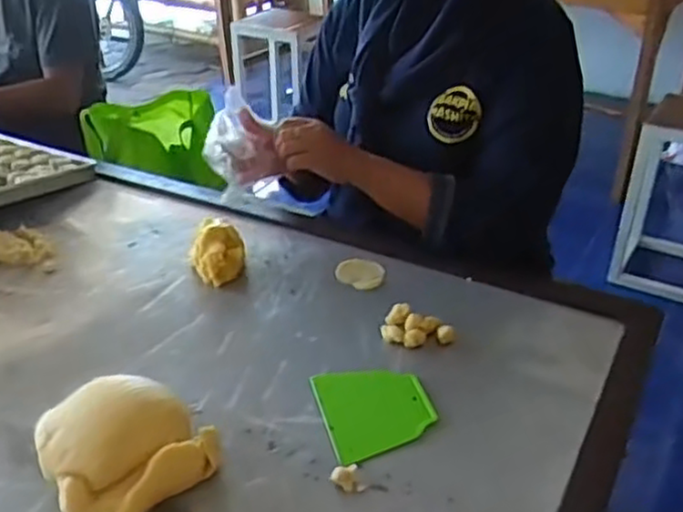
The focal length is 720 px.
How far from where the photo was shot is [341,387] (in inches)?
28.55

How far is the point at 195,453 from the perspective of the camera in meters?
0.617

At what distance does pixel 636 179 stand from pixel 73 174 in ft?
5.333

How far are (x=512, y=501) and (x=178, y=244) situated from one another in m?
0.562

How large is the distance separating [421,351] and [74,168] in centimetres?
63.8

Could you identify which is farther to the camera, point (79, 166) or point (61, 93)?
point (61, 93)

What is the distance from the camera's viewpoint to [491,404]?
71.5 cm

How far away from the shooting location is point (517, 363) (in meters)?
0.763

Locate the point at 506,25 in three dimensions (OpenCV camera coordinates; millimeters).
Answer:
(213, -295, 933)

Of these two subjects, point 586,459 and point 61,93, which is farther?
point 61,93

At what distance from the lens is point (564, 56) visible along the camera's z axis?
972 millimetres

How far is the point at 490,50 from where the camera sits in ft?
3.095

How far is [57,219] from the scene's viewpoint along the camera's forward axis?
3.340ft

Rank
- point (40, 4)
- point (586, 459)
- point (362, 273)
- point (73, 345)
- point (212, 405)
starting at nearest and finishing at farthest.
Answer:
point (586, 459) → point (212, 405) → point (73, 345) → point (362, 273) → point (40, 4)

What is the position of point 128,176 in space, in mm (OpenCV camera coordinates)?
(-323, -121, 1113)

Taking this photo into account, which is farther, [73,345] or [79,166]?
[79,166]

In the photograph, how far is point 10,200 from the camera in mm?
1022

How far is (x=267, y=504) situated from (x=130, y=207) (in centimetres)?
57.6

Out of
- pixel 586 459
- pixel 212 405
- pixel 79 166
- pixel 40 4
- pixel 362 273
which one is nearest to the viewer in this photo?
pixel 586 459

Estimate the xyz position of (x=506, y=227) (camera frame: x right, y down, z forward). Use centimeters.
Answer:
(23.7, -4.1, 103.0)

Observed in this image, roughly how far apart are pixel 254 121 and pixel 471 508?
58.6 cm

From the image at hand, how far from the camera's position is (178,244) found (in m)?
0.970

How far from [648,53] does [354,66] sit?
1643mm
